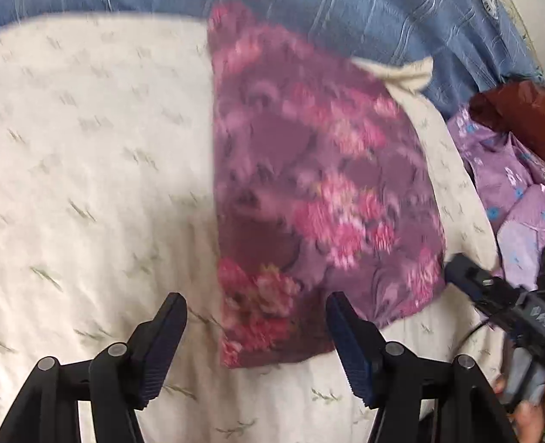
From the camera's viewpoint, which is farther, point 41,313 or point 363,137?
point 363,137

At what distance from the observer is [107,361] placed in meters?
0.06

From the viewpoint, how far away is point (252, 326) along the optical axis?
0.382 feet

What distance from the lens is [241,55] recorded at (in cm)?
15.8

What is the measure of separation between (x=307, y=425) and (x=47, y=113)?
0.940 feet

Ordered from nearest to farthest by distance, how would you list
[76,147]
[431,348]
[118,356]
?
[118,356] → [76,147] → [431,348]

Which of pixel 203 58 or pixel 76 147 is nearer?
pixel 76 147

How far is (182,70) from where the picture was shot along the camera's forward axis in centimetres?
20.1

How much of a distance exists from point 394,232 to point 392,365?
110 mm

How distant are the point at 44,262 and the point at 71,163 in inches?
2.57

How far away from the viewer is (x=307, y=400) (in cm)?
13.7

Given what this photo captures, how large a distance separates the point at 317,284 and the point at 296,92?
0.383 feet

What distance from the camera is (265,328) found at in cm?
11.7

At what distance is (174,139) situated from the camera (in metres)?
0.17

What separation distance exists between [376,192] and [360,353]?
11.1 centimetres

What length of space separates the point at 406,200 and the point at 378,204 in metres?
0.04

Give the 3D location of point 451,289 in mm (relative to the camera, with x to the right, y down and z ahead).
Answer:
(208, 76, 247)

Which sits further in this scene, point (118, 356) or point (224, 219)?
point (224, 219)

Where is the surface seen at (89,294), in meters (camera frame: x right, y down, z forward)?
(-0.094, 0.038, 0.109)

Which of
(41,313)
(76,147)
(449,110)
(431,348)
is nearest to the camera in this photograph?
(41,313)

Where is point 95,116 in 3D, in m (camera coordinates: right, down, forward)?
(-0.125, -0.076, 0.148)

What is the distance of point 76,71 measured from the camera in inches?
6.20

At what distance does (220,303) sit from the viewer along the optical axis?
0.14m
